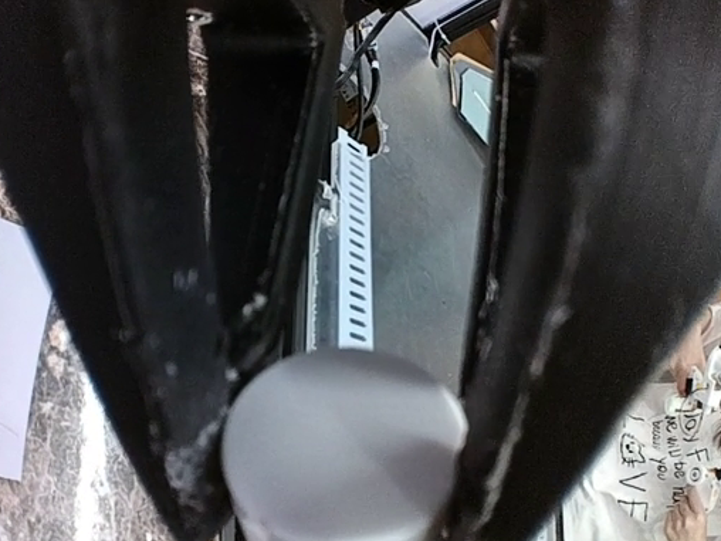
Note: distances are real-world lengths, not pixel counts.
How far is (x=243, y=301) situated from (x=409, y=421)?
23 mm

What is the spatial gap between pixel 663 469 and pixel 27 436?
2.974ft

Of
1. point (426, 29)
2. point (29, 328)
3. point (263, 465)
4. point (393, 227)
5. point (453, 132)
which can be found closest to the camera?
point (263, 465)

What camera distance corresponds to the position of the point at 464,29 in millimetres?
677

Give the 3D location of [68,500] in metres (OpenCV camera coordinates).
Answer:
(-0.125, 0.100, 0.168)

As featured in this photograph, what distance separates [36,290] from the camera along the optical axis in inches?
7.24

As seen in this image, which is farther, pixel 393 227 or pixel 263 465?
pixel 393 227

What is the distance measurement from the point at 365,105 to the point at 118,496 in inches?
15.66

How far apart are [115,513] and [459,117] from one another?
64.7 centimetres

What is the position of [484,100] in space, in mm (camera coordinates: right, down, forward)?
(204, -275, 745)

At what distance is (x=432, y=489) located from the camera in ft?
0.150

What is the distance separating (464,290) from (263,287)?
1.570 feet

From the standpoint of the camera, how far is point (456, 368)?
46.1 cm

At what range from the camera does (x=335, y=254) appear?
36.0cm

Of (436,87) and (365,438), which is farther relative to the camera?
(436,87)

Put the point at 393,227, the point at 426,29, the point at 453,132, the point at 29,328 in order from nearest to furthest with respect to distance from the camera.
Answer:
the point at 29,328 < the point at 393,227 < the point at 453,132 < the point at 426,29

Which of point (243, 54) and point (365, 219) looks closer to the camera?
point (243, 54)

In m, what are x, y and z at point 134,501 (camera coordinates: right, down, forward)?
(-0.104, 0.109, 0.193)

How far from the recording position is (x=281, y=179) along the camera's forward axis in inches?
2.35

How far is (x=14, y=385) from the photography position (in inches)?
6.49

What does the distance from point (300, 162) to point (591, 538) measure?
3.063 feet

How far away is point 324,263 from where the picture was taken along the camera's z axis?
13.63 inches

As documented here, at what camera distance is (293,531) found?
4.4 cm
